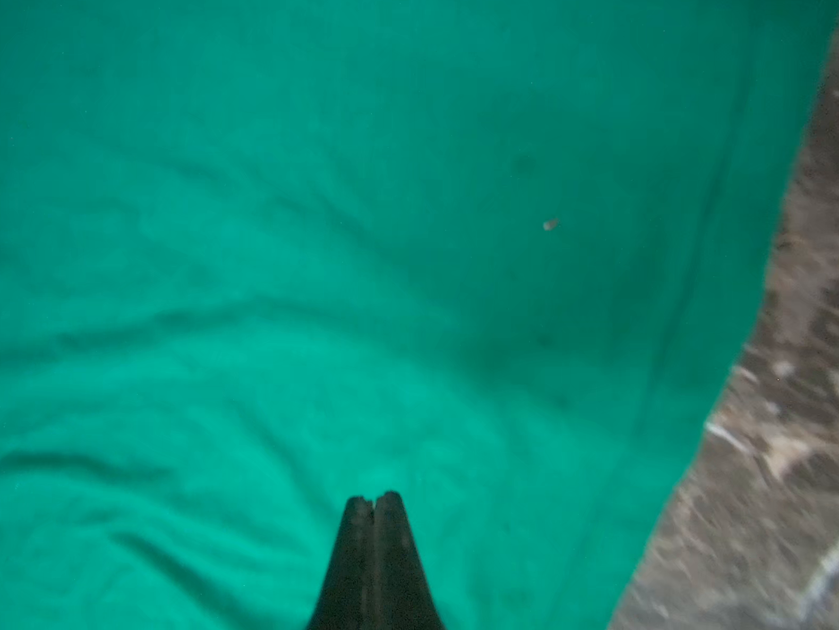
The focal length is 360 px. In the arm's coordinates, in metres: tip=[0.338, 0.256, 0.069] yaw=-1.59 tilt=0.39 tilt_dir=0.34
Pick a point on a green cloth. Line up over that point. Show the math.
Green cloth: pixel (231, 299)
Spot straight below the gripper: (393, 429)
Error right in the image ≈ -0.068 m
Error up in the image ≈ 0.049 m
Image right, in the arm's axes = (cos(yaw), sin(yaw)) = (cos(-1.59), sin(-1.59)) = (-0.019, -1.000)
Image up, in the arm's axes = (-sin(yaw), cos(yaw)) = (1.000, -0.019)
Move = error right · image right + error up · image up = -0.068 · (-0.019, -1.000) + 0.049 · (1.000, -0.019) = (0.050, 0.067) m
Goal = tip + move = (0.338, 0.256) + (0.050, 0.067) = (0.388, 0.323) m
Length of the move = √(0.050² + 0.067²) = 0.084 m
Already lined up (within 0.02 m)? 0.084 ≥ 0.02, so no
